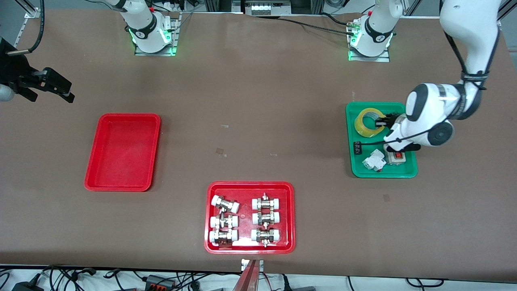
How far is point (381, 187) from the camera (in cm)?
106.2
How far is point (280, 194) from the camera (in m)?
1.052
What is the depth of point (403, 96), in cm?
119.1
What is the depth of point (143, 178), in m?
1.063
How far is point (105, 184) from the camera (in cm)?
106.0
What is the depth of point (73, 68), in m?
1.244
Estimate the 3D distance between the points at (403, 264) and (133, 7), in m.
1.427
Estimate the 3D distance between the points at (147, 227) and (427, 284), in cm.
105.5
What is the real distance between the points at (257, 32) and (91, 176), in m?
0.987
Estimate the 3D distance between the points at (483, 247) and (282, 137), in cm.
86.1
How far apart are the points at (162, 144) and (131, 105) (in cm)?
24.7
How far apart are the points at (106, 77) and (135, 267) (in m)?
0.852
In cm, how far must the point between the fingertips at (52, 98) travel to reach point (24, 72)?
12.2
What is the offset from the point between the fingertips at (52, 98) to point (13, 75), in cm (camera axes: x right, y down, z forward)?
2.4, -1.9, -12.8
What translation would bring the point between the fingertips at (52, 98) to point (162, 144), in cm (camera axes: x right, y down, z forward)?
8.8, 11.0, 48.9
